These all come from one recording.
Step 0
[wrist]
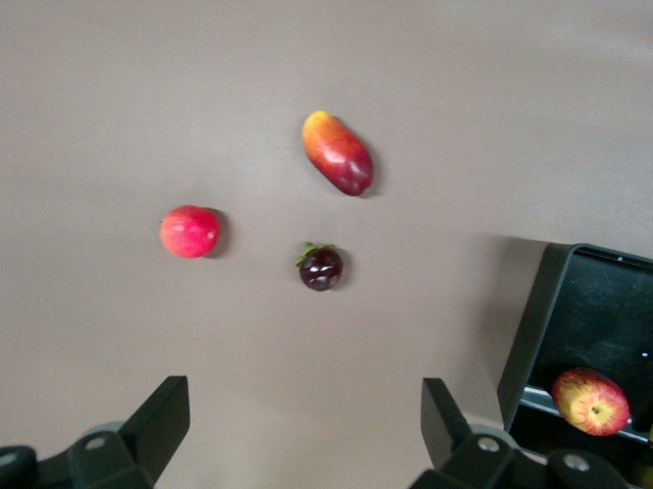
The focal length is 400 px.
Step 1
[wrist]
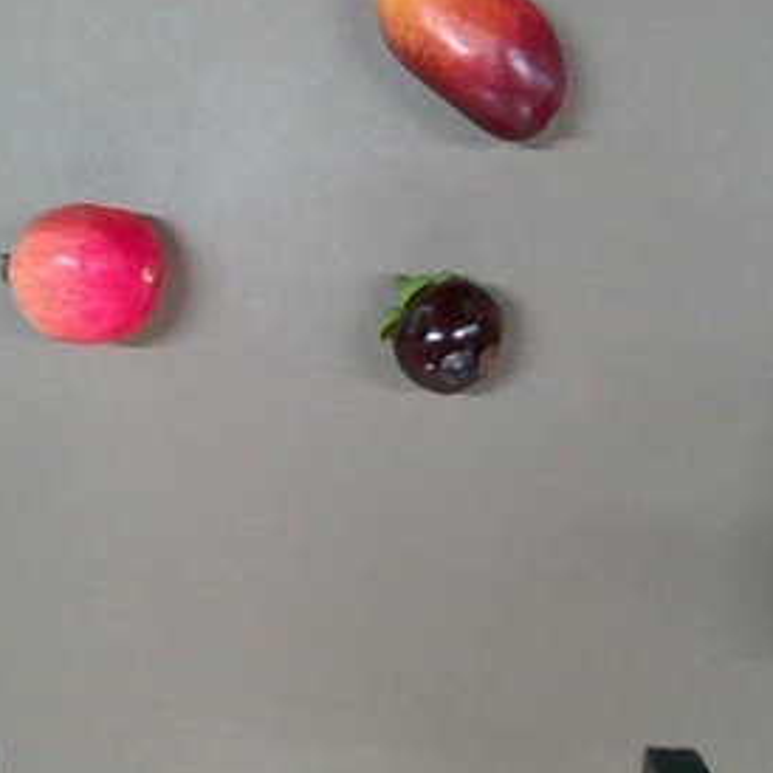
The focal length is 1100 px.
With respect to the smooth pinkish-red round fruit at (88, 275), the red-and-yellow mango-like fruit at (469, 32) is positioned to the right in the frame.
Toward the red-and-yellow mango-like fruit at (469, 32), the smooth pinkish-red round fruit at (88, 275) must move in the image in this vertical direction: up.
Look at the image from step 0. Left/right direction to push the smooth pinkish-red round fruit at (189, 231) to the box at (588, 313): right.
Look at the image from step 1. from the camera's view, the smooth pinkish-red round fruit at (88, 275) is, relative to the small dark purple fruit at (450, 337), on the left.
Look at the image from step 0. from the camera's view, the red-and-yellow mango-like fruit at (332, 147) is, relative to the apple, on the left.
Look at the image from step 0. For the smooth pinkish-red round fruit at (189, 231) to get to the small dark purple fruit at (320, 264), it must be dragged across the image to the right.
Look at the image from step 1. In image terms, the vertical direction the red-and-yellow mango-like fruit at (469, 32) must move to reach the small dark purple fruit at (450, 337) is down.
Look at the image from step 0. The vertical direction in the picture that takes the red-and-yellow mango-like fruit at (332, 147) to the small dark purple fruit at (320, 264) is down.
